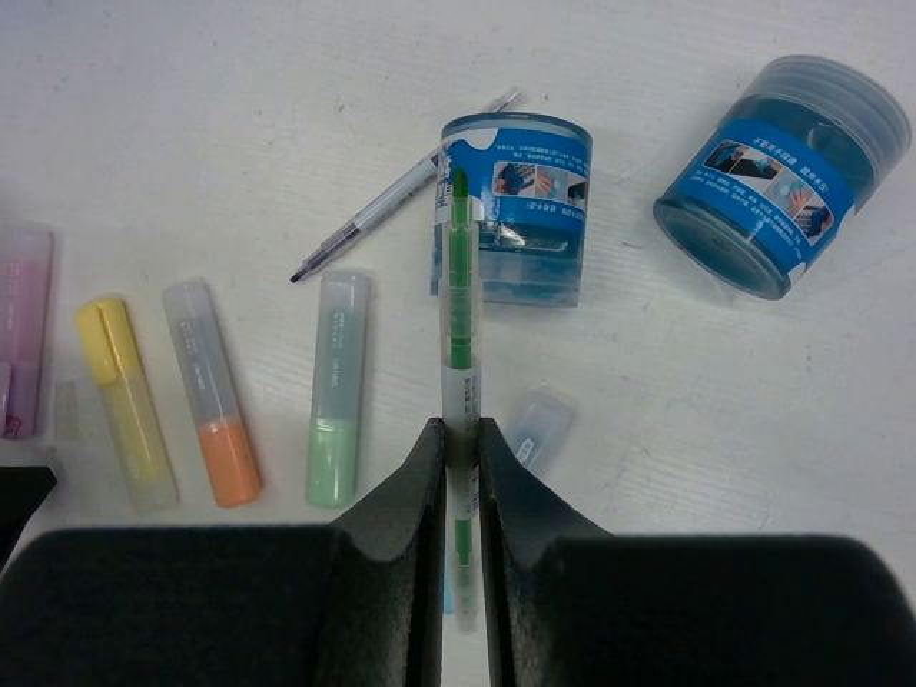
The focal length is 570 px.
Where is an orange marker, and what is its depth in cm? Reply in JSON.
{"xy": [221, 432], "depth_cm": 28.4}
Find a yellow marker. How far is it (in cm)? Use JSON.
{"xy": [103, 322], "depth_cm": 29.1}
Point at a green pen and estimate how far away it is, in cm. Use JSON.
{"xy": [460, 286], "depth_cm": 12.4}
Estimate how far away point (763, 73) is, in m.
0.217
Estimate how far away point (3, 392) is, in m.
0.299
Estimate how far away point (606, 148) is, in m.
0.264
